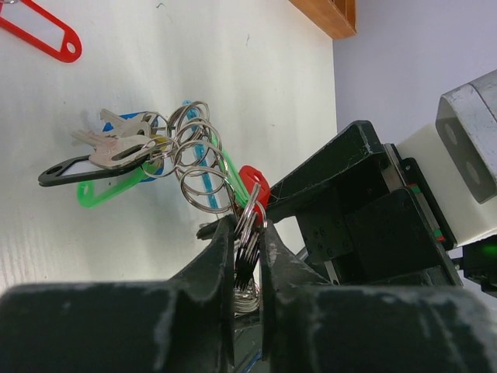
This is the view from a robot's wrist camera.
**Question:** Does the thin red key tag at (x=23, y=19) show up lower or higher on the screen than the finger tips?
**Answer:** higher

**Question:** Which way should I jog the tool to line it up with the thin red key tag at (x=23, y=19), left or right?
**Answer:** left

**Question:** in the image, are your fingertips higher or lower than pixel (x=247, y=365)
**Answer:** higher

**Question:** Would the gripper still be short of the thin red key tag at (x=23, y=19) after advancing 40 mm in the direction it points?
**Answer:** yes

